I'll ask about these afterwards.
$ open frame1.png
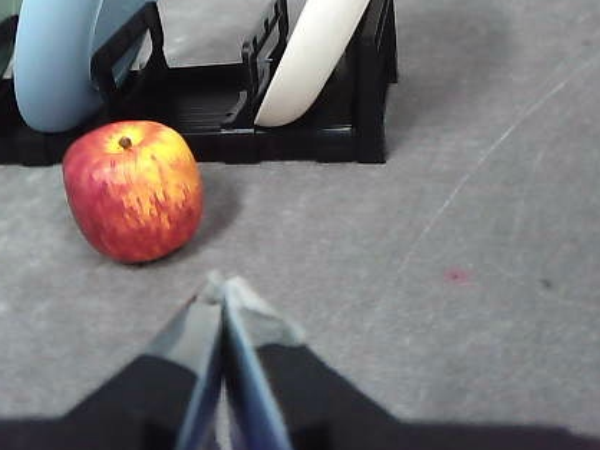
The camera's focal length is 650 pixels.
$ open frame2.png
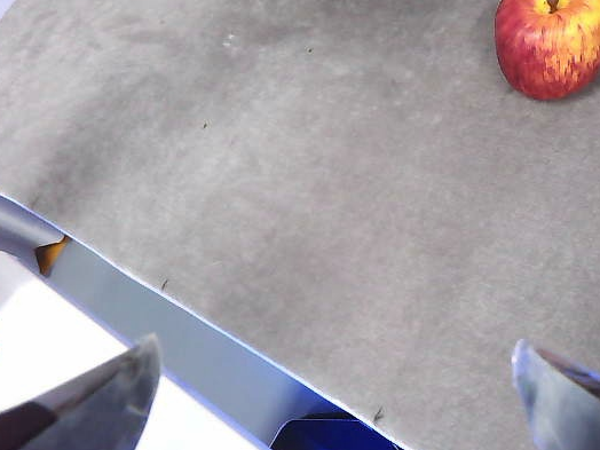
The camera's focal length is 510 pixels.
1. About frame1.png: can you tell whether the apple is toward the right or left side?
left
